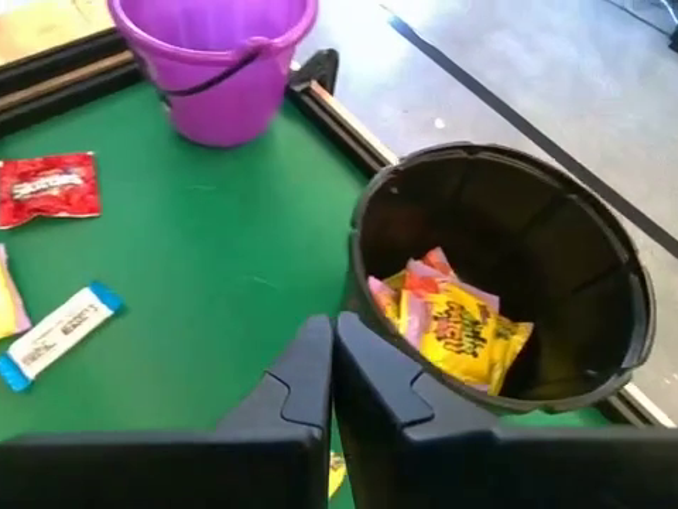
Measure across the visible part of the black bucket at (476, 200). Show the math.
Physical span ~ 17.2 cm
Edge pixels: (375, 178), (630, 376)
Span in the image = sqrt((630 - 375)**2 + (376 - 178)**2) = 323 px
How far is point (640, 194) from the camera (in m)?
1.660
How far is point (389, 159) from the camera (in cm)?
45.8
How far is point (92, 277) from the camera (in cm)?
37.7
